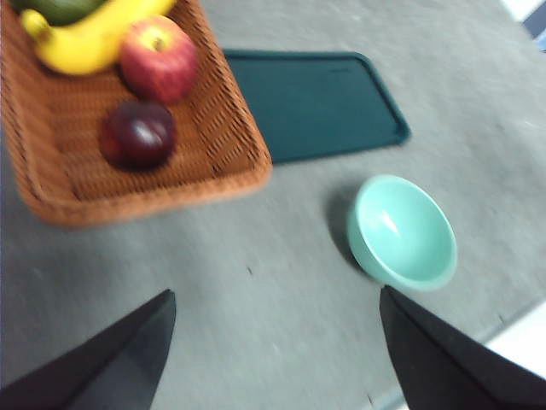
Locate the banana with one point. Format: JSON Answer: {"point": [90, 38]}
Is a grey table in the frame? Format: JSON Answer: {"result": true}
At which pixel can you see an apple, and how far away, in centimeters? Format: JSON Answer: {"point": [159, 58], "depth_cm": 34.4}
The plum located at column 137, row 133 to point column 293, row 55, how far? (in centimeters) Format: JSON Answer: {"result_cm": 29.8}
